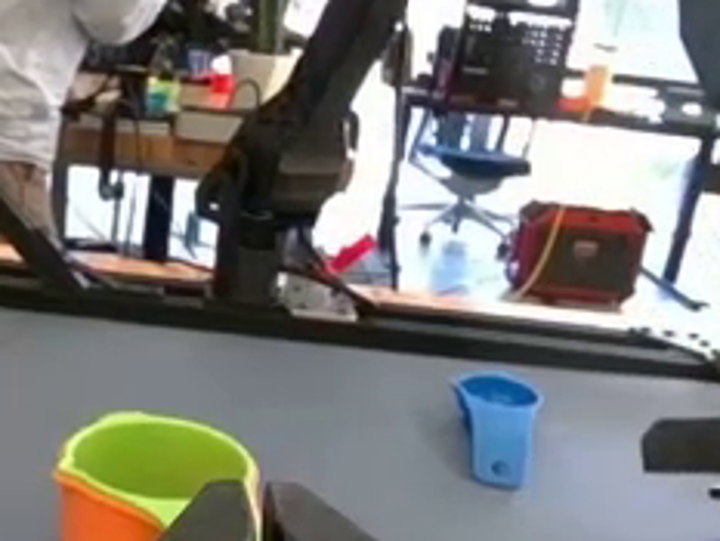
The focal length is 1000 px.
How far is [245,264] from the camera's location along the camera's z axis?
0.79 metres

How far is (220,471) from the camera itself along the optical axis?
1.576 ft

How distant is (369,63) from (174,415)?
271mm

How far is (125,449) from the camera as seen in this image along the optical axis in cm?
48.8

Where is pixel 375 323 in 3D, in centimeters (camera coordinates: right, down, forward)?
(1.0, 4.5, 85.9)

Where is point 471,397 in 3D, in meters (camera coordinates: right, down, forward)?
(0.069, 0.083, 0.664)

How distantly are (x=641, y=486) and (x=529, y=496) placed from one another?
0.10 meters

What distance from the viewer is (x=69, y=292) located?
77.2 cm

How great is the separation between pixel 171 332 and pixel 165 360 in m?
0.06

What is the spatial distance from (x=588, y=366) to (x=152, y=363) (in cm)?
40.2

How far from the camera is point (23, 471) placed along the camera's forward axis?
51.0 cm

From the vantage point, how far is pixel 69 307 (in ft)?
2.52

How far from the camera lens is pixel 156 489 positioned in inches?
19.20

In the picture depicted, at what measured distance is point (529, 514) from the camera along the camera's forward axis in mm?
593

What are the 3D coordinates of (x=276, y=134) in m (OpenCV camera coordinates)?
(-0.063, -0.097, 0.739)

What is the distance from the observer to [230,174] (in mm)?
777
